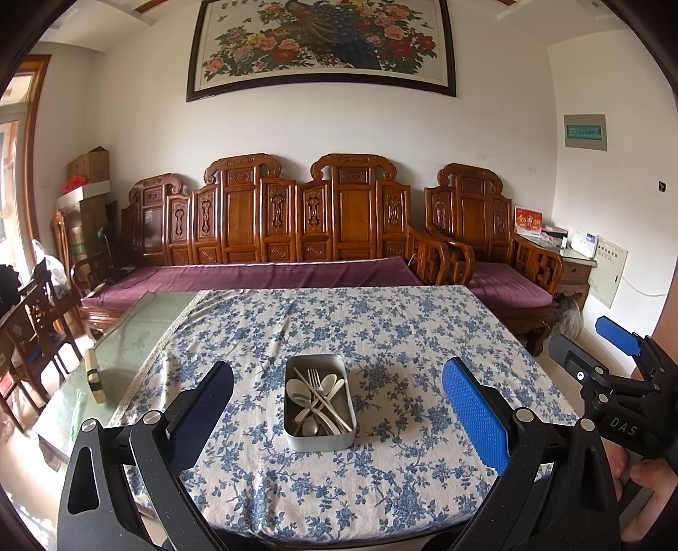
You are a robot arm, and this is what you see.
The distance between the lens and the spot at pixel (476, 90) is 1.22 m.
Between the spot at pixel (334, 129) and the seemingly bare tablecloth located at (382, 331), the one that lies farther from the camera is the spot at pixel (334, 129).
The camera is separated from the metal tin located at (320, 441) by 0.37 m.
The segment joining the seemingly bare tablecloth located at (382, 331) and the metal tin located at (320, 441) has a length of 0.40 m.
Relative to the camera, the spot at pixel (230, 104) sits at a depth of 1.25 m.
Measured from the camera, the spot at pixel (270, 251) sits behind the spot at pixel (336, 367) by 0.99 m.
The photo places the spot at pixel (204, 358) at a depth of 0.59 m.
